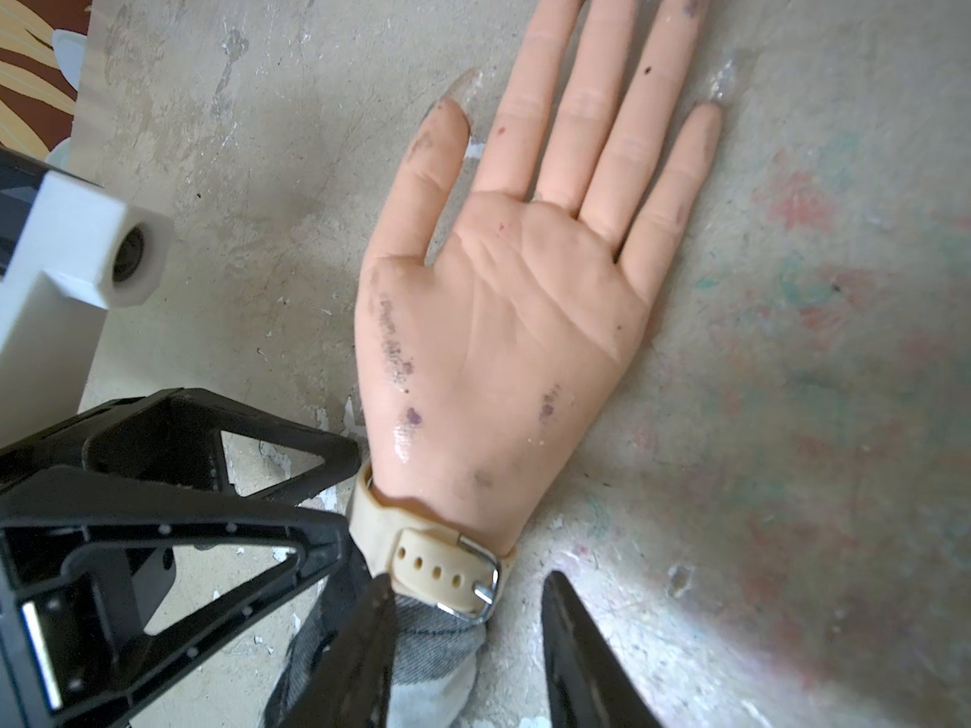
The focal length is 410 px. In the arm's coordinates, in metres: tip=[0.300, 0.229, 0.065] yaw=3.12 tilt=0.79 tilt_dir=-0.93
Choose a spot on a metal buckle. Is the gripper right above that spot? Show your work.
Metal buckle: at (485, 589)
Going straight down, the gripper lands at: (552, 539)
Gap right in the picture ~ -0.006 m
Gap up in the picture ~ -0.006 m
Picture right, in the arm's axes = (cos(yaw), sin(yaw)) = (cos(3.12), sin(3.12)) = (-1.000, 0.022)
Picture up, in the arm's axes = (-sin(yaw), cos(yaw)) = (-0.022, -1.000)
Move = gap right * picture right + gap up * picture up = -0.006 * (-1.000, 0.022) + (-0.006) * (-0.022, -1.000) = (0.006, 0.006) m
New position = tip + move = (0.300, 0.229) + (0.006, 0.006) = (0.306, 0.235) m
Length of the move = sqrt(0.006**2 + 0.006**2) = 0.008 m
Lined up (within 0.02 m)? 0.008 < 0.02, so yes
